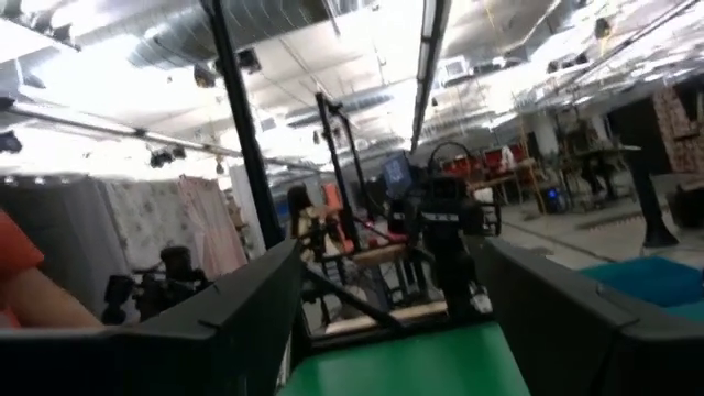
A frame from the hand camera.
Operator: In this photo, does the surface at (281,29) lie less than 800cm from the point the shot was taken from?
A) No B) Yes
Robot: B
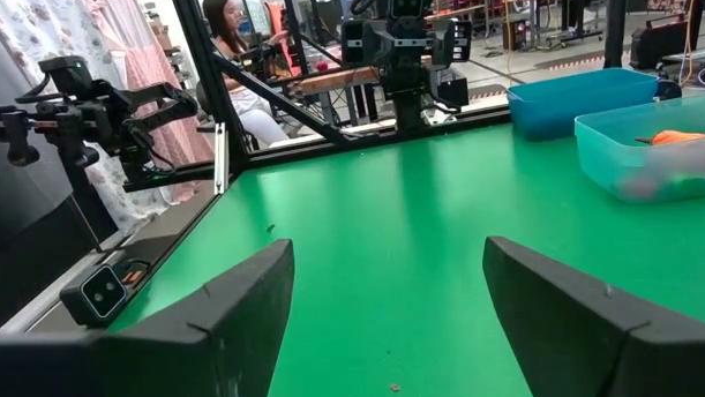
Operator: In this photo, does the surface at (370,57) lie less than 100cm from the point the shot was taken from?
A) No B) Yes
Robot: B
